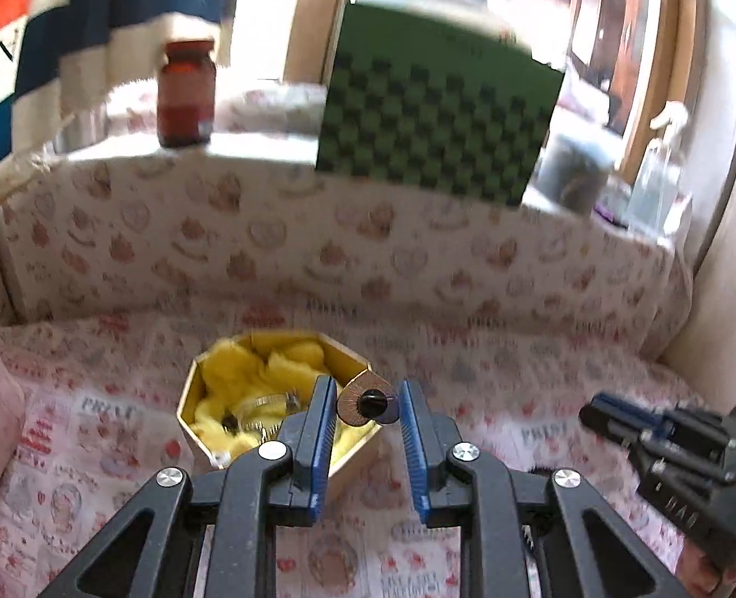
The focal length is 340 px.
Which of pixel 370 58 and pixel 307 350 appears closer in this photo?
pixel 370 58

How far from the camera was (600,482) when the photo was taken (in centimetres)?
20.7

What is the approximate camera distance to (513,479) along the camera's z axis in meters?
0.067

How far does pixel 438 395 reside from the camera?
26.8 cm

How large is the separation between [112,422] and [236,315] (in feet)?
0.484

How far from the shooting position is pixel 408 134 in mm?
222

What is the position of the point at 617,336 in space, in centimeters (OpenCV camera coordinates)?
(37.0, 5.6, 40.7)

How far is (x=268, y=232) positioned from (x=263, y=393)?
139 mm

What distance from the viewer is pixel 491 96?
0.671ft

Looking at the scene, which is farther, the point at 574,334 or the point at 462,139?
the point at 574,334

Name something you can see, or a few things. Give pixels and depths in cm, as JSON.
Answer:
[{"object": "round brooch", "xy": [366, 404], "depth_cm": 11.3}]

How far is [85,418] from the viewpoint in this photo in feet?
0.579

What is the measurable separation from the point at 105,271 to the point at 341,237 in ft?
0.836

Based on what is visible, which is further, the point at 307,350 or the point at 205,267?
the point at 205,267

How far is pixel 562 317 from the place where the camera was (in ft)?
1.272

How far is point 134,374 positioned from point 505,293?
0.369 meters

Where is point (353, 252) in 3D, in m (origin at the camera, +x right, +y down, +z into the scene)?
(-0.013, -0.042, 0.307)

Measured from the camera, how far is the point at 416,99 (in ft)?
0.675
